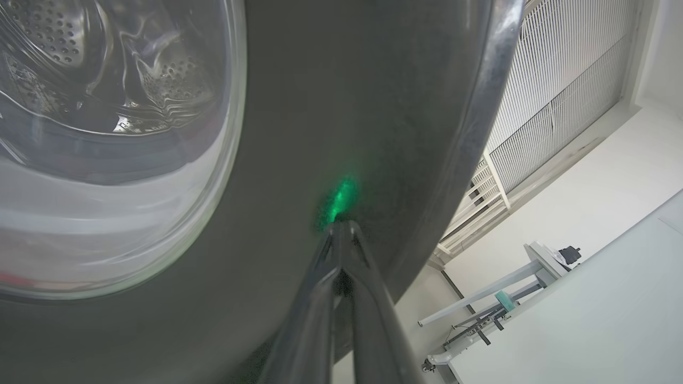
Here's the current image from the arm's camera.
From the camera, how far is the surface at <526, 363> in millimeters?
940 mm or so.

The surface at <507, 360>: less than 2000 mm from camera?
Yes.

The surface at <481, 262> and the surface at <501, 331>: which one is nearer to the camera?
Pretty sure it's the surface at <501, 331>.

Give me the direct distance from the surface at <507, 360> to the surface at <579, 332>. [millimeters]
Around 275 mm, point to point.

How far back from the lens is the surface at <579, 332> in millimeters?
876 mm, roughly.

